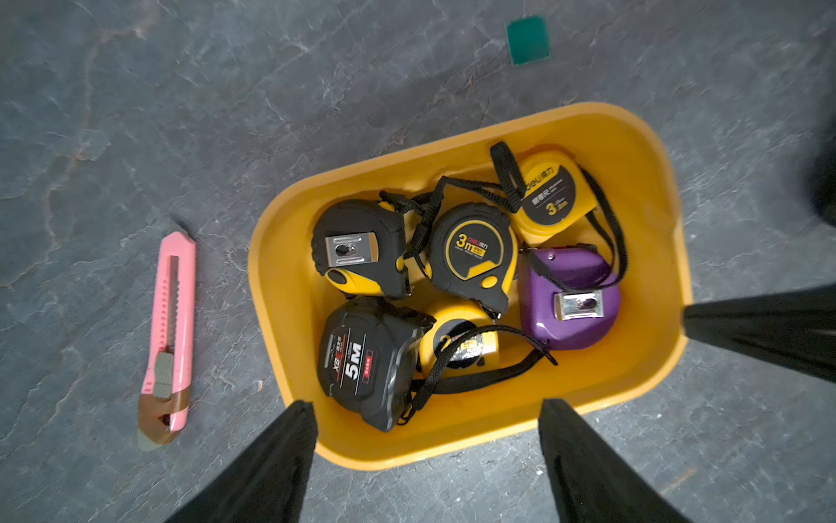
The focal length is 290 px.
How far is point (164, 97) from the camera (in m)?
0.212
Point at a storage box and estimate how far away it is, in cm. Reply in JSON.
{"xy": [602, 375], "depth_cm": 19.7}
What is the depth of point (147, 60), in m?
0.209
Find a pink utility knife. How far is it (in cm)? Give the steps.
Position in the image: (163, 398)
Edge pixels: (158, 446), (186, 234)
Size in the image = √((186 − 158)² + (446 − 234)²) = 214 px
Physical size ≈ 15.1 cm
Distance from the camera = focal length × physical size / size in the image = 290 × 15.1 / 214 = 20.5 cm
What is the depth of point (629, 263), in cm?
20.9
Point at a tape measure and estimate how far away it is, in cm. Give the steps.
Position in the image: (358, 244)
Edge pixels: (312, 255), (405, 246)
Size in the image = √((405 − 312)² + (255 − 246)²) = 93 px
Physical size ≈ 6.5 cm
Distance from the camera = focal length × physical size / size in the image = 290 × 6.5 / 93 = 20.3 cm
